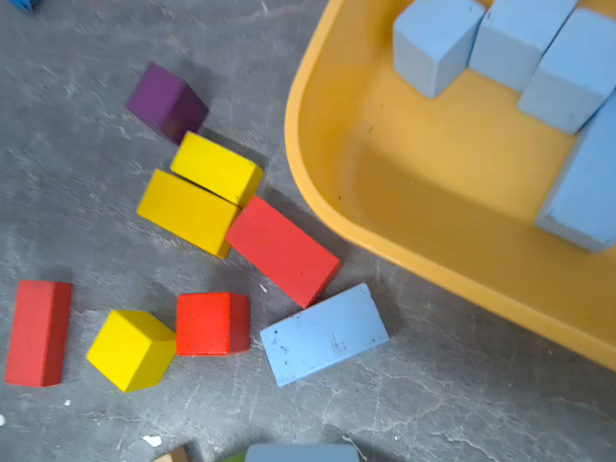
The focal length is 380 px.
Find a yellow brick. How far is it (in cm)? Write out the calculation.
Pixel: (180, 206)
Edge pixels: (179, 236), (203, 188)
Apparent size = √((203 - 179)² + (236 - 188)²) = 54 px
Actual size ≈ 2.9 cm
Depth = focal length · actual size / apparent size = 380 · 2.9 / 54 = 20.4 cm
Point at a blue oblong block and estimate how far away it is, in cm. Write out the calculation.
Pixel: (332, 329)
Edge pixels: (268, 358), (377, 311)
Apparent size = √((377 - 268)² + (358 - 311)²) = 119 px
Actual size ≈ 5.9 cm
Depth = focal length · actual size / apparent size = 380 · 5.9 / 119 = 18.8 cm
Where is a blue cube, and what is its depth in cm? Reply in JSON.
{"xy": [590, 54], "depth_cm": 15.5}
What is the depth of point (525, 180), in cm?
18.3
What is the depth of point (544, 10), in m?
0.16
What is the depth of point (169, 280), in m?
0.23
